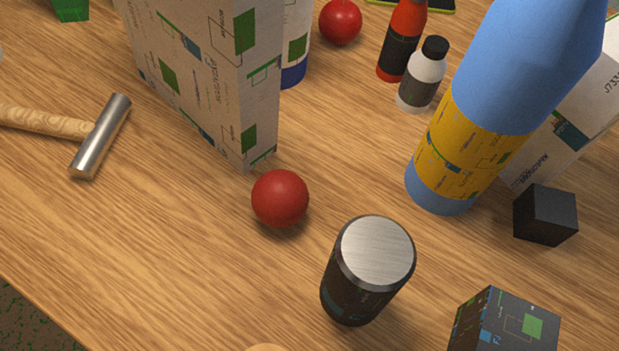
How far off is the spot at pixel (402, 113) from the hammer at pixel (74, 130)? 401 millimeters.
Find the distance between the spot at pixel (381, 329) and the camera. 434 millimeters.
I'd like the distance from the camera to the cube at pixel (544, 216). 465 millimeters.
